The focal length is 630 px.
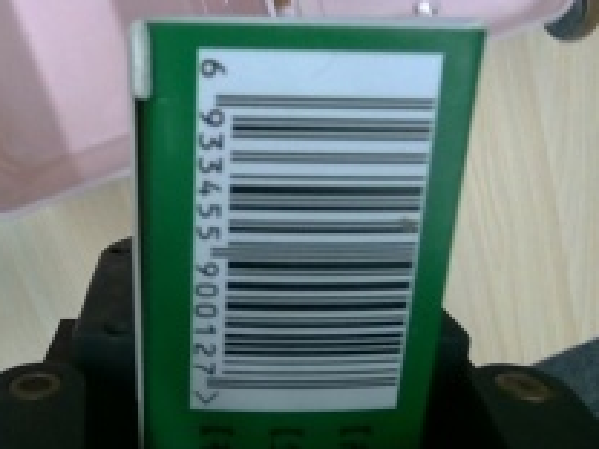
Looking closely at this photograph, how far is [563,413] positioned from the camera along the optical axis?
7.4 centimetres

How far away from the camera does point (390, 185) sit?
2.60 inches

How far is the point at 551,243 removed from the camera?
1.624 ft

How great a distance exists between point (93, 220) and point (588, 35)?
35.6cm

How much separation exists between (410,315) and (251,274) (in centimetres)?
1.8

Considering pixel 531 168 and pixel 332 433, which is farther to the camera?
pixel 531 168

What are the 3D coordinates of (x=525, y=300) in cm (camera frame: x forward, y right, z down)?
(49.9, 16.4, 5.7)

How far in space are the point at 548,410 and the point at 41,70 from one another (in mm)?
354

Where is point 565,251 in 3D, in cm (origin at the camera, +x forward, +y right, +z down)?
(50.1, 19.2, 2.1)

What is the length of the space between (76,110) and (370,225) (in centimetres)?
34.0

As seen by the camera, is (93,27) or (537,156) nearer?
(93,27)

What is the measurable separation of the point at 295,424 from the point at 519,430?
2.4 centimetres

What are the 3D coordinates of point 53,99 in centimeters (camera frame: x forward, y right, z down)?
(36.2, -14.8, -7.6)

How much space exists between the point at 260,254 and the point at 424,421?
0.113 ft

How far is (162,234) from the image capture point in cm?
6.2

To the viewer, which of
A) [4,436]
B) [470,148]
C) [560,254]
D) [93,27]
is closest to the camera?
[4,436]

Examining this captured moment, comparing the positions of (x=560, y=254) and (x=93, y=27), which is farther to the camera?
(x=560, y=254)

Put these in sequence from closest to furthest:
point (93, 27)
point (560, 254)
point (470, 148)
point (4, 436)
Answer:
point (4, 436) → point (93, 27) → point (470, 148) → point (560, 254)

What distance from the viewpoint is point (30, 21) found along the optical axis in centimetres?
34.9

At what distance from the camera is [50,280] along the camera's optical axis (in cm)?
38.4

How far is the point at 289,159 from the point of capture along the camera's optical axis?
0.06 m

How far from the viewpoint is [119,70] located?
371mm

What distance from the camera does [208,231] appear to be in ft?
0.21
